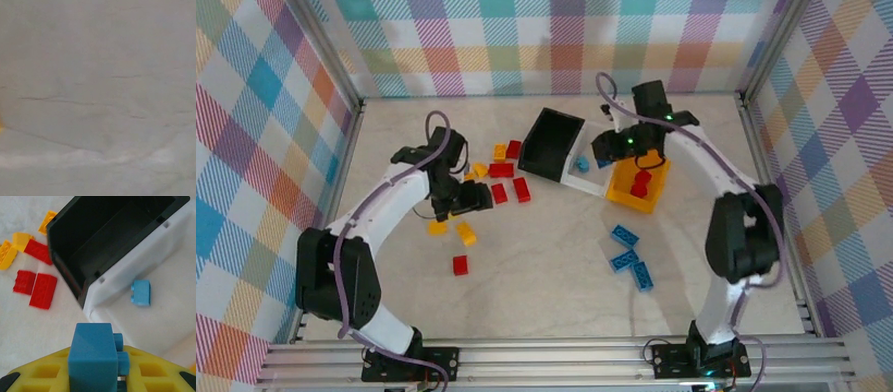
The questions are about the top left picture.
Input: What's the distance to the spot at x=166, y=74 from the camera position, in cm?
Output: 20.9 cm
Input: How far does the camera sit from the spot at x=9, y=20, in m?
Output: 0.173 m
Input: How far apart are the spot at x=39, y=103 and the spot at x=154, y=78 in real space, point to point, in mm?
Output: 61 mm
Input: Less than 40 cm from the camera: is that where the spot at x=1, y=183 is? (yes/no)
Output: yes
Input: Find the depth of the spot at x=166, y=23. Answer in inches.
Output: 7.8 in
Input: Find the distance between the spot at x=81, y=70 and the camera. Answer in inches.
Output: 7.6 in
